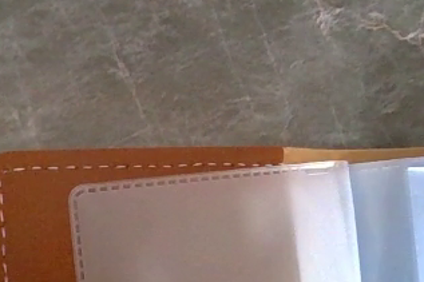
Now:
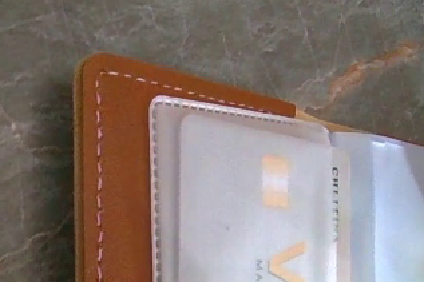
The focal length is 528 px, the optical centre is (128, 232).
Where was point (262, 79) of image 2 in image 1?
[382, 144]
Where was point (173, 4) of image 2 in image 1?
[273, 88]
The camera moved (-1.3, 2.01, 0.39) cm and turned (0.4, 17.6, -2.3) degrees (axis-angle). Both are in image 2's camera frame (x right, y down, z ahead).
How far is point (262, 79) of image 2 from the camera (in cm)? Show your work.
Same point in image 1: (382, 144)
Lens distortion: small
With the camera's turn undone = (382, 144) rotated by (-0.4, -17.6, 2.3) degrees = (206, 162)
Parallax in y = 162 - 79 = 83 px
Pixels from centre = 162 - 232 = -70 px
Depth = (focal length * move down - pixels from centre * move ahead) / parallax = (528 * 2.01 - (-70) * 0.39) / 83 = (1061.28 - (-27.3)) / 83 = 1088.58 / 83 = 13.1 cm
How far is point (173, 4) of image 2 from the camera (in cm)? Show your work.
Same point in image 1: (273, 88)
Lens distortion: small
With the camera's turn undone = (273, 88) rotated by (-0.4, -17.6, 2.3) degrees = (113, 100)
Parallax in y = 100 - 4 = 96 px
Pixels from centre = 100 - 232 = -132 px
Depth = (focal length * move down - pixels from centre * move ahead) / parallax = (528 * 2.01 - (-132) * 0.39) / 96 = (1061.28 - (-51.48)) / 96 = 1112.76 / 96 = 11.6 cm
